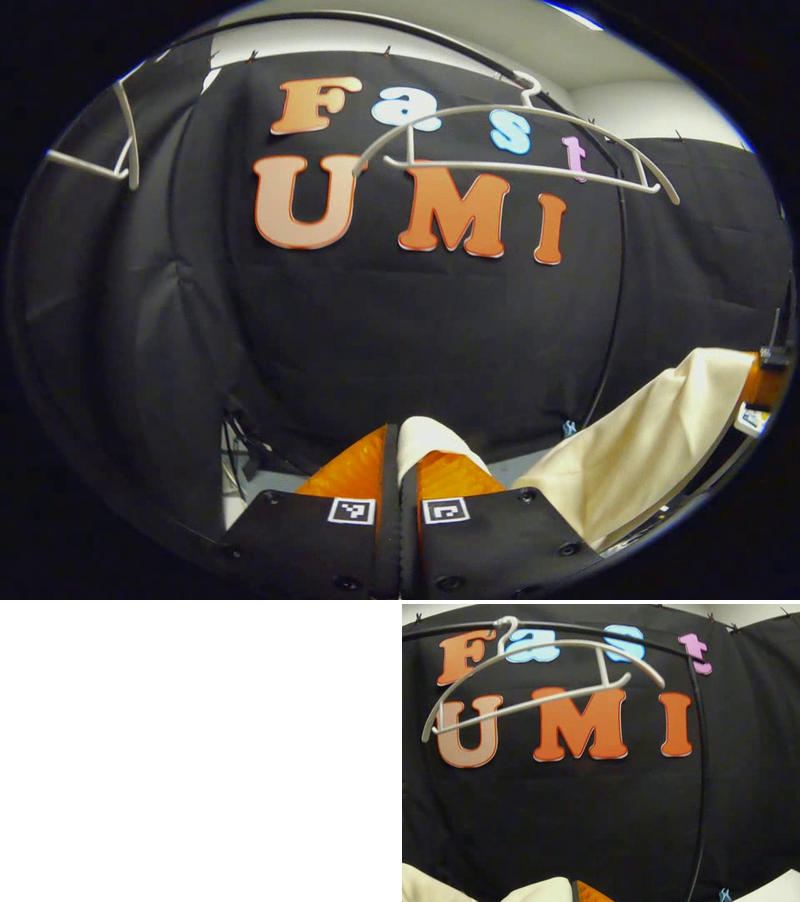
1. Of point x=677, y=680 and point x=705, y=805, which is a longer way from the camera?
Point x=677, y=680
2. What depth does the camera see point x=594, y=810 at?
86.3 cm
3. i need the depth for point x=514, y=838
79.8 cm
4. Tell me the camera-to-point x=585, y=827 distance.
85.4 cm
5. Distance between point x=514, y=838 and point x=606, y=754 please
54.7 cm
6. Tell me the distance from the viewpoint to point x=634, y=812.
89.4 cm
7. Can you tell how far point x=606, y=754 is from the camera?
88.9 cm
